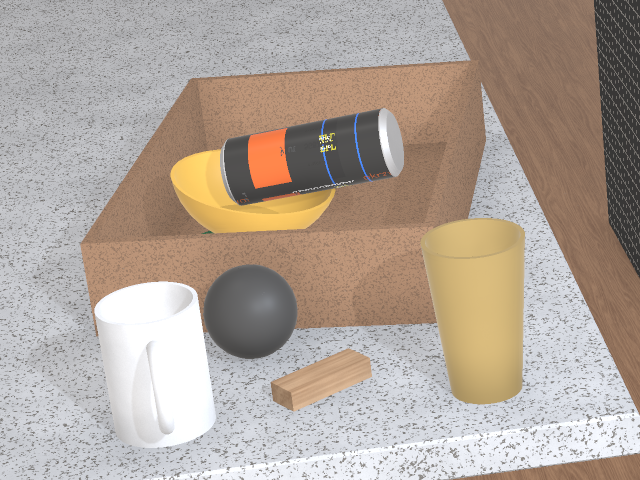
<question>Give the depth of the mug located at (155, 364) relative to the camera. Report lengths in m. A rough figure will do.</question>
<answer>About 1.3 m.</answer>
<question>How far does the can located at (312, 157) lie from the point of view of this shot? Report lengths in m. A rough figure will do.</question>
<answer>About 1.5 m.</answer>
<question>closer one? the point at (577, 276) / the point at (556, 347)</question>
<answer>The point at (556, 347).</answer>
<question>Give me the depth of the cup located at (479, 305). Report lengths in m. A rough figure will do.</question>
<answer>About 1.3 m.</answer>
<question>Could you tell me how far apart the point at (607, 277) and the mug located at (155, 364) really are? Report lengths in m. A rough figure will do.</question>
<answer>About 2.0 m.</answer>
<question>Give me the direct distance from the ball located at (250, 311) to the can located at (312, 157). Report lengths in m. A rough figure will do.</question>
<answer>About 0.2 m.</answer>
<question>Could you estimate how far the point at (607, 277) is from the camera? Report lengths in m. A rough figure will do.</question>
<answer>About 3.2 m.</answer>
